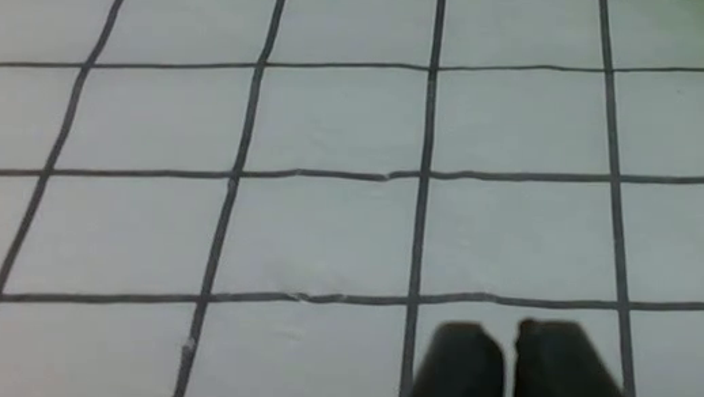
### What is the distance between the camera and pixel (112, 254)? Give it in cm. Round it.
30 cm

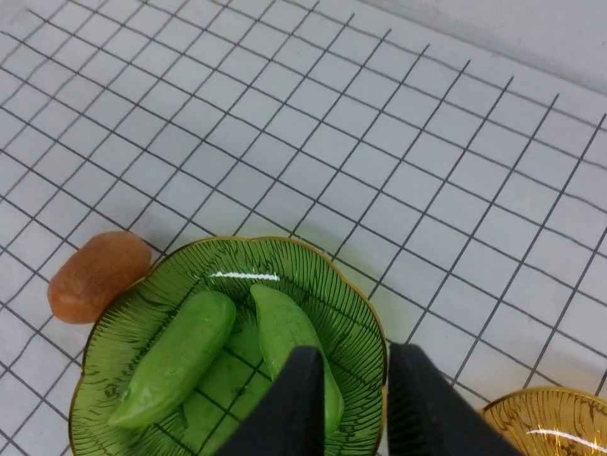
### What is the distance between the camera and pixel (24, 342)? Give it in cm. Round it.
53 cm

